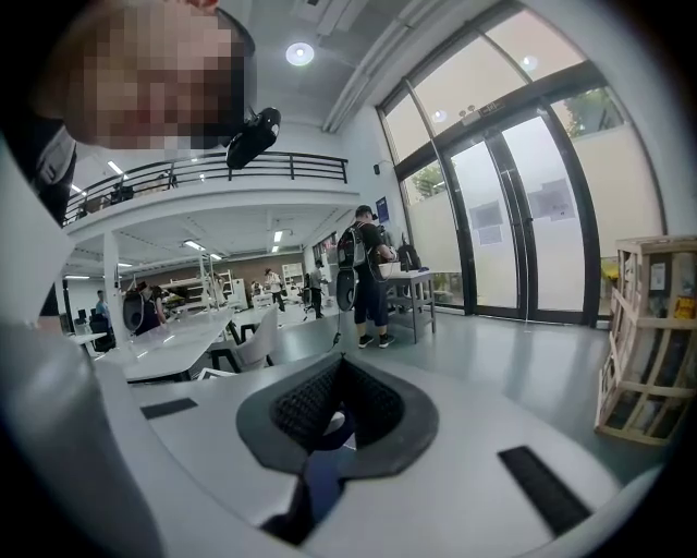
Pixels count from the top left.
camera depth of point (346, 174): 13 feet
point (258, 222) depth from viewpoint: 13 feet
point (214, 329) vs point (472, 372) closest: Point (214, 329)
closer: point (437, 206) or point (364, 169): Point (437, 206)
